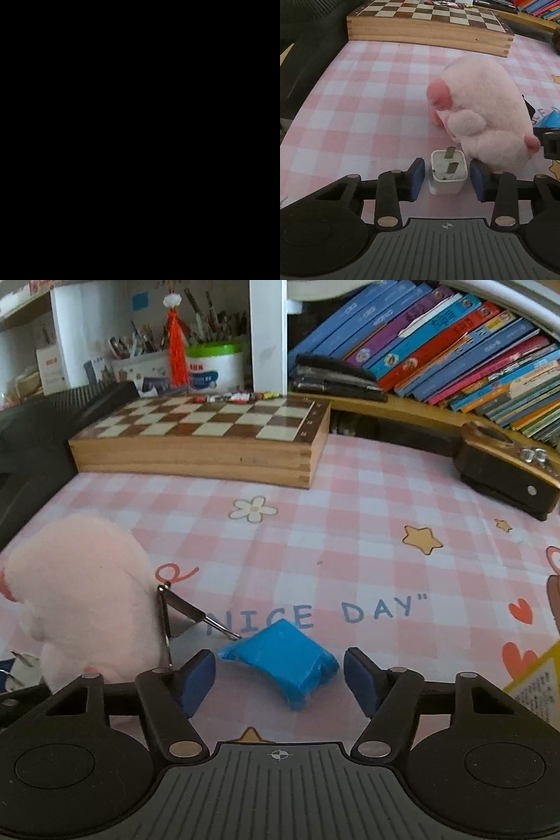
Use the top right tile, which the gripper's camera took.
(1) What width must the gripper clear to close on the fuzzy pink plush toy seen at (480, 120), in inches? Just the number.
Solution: 2.5
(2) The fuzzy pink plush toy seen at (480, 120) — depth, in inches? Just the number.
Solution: 5.4
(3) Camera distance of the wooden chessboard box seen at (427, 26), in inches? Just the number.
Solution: 11.5
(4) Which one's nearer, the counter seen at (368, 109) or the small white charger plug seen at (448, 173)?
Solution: small white charger plug
